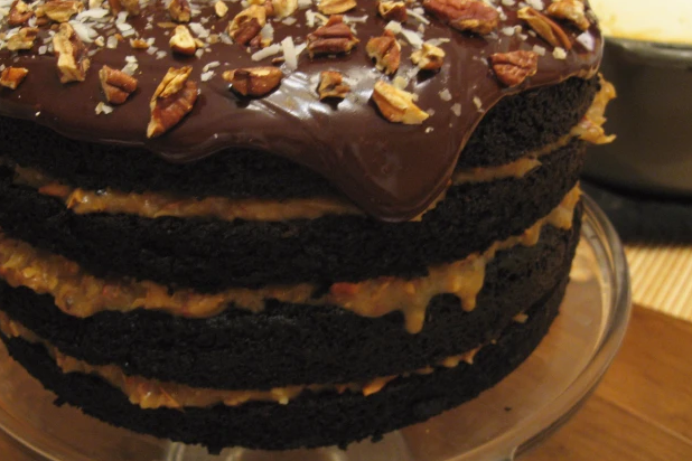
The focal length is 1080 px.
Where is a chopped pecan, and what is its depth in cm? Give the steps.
Pixel: (463, 13)
Edge pixels: (422, 2), (496, 22)
Size in pixels = √((496 - 422)² + (22 - 2)²) = 77 px
Physical size ≈ 2.7 cm
Depth = focal length · physical size / size in pixels = 1080 · 2.7 / 77 = 37.9 cm
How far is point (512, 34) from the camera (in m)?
0.377
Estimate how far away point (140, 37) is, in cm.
36.8
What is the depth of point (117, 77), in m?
0.347
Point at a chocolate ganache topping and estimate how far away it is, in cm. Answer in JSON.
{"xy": [282, 18], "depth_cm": 37.4}
